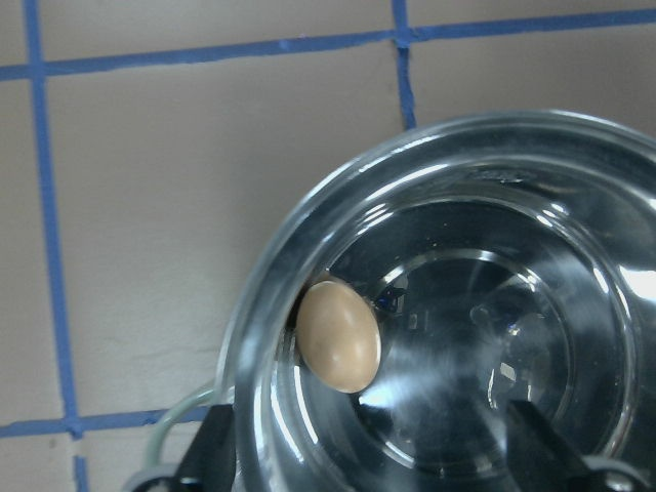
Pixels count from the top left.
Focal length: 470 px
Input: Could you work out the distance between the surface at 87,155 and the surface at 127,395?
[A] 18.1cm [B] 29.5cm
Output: A
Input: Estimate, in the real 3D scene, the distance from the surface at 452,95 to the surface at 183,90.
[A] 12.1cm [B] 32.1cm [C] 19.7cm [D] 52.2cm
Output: C
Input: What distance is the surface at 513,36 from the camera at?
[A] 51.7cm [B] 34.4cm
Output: B
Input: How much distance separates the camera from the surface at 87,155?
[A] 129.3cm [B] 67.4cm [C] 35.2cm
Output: C
